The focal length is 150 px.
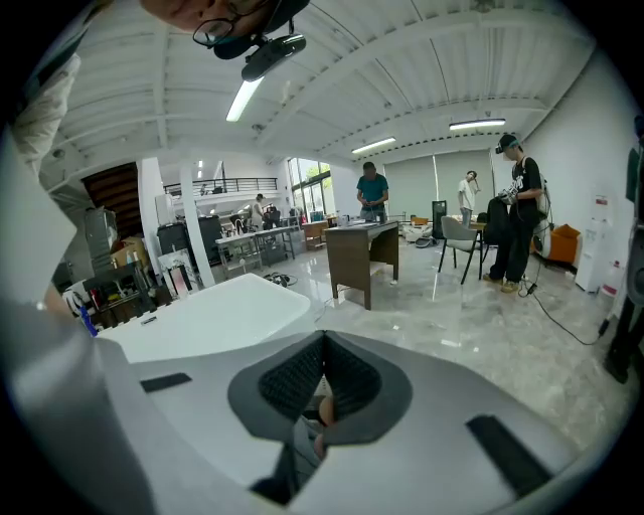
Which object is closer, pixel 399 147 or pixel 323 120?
pixel 323 120

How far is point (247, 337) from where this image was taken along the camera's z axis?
0.941m

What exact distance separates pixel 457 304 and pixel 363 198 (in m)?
2.115

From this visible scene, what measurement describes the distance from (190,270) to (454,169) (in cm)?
736.2

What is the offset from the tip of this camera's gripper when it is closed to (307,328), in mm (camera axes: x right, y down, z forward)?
(-53, 208, 440)

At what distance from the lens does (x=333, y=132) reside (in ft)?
10.460

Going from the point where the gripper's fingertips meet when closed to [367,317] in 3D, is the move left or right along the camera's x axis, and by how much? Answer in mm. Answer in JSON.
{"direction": "right", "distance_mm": 412}

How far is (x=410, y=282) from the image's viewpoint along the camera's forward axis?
1816mm

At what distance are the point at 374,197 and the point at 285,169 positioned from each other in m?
5.335

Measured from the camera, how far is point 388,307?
55.09 inches

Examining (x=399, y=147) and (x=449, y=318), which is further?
(x=399, y=147)

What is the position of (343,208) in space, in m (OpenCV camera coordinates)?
(0.877, -2.186, 6.382)

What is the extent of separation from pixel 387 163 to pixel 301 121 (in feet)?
12.204

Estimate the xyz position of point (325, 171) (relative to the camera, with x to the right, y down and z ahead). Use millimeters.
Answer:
(91, -3615, 5781)

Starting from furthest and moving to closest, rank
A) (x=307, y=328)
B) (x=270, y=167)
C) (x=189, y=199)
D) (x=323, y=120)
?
(x=270, y=167), (x=323, y=120), (x=189, y=199), (x=307, y=328)

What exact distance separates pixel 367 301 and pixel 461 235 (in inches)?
52.37

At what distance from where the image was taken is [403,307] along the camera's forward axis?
4.438 ft

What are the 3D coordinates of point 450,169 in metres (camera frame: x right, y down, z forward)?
(4.191, -2.970, 3.746)

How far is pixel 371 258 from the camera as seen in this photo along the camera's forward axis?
6.959 ft

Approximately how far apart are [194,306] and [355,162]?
655.7cm

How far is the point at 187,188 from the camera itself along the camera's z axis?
218.4 cm

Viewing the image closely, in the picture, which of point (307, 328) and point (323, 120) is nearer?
point (307, 328)

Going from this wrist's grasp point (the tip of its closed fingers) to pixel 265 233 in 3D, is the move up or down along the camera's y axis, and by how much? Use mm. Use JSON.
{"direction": "up", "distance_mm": 608}

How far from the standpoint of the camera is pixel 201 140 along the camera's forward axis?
7.026 ft

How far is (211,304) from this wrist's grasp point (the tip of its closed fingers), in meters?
1.019

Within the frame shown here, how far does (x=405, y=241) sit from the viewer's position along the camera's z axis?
4.136 metres

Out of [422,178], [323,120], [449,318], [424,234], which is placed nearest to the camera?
[449,318]
